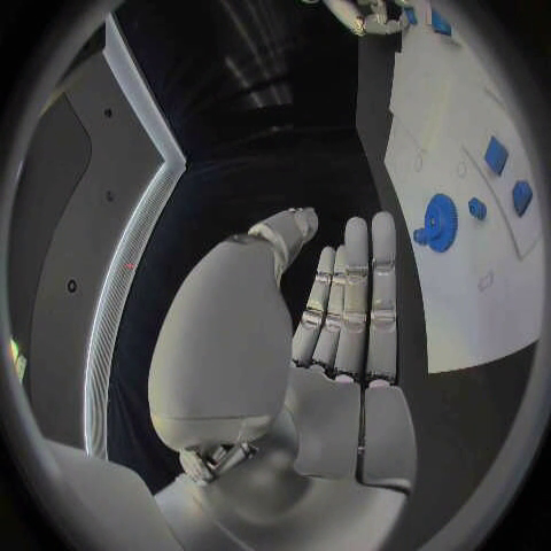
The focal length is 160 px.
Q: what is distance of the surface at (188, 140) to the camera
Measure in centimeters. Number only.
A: 127.5
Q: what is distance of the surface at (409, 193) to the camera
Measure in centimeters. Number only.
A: 21.5
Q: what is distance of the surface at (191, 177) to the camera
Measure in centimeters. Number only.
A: 124.6
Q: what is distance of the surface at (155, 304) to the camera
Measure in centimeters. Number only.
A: 82.8
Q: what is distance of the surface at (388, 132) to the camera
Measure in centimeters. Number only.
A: 27.5
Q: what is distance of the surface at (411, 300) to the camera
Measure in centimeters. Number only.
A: 22.9
